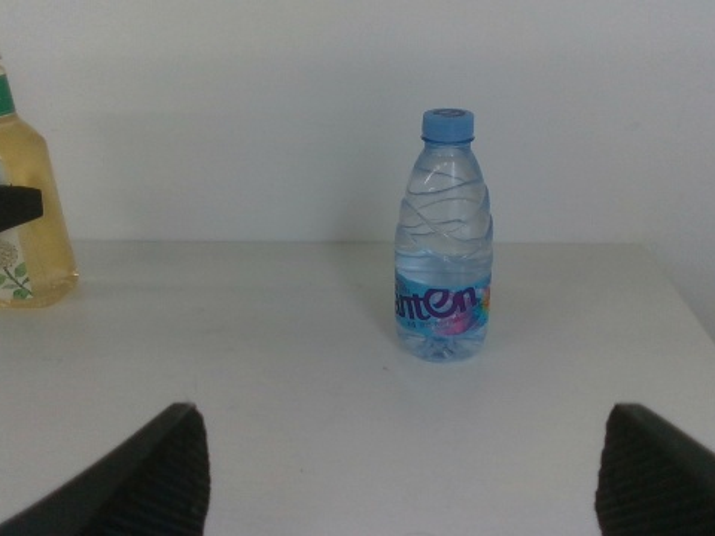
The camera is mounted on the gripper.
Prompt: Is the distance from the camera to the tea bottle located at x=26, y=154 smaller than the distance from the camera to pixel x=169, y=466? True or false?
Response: false

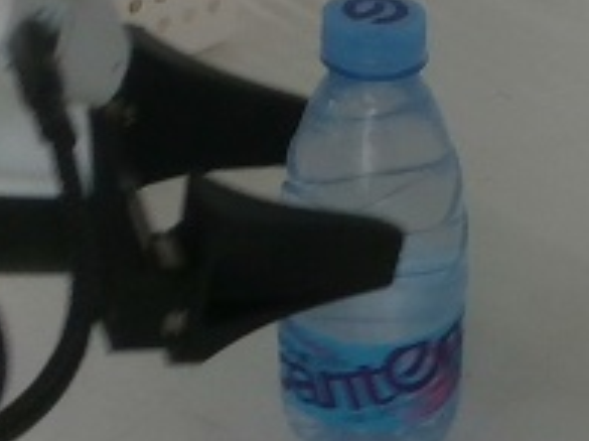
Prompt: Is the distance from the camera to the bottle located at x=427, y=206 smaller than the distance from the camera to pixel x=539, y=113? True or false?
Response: true

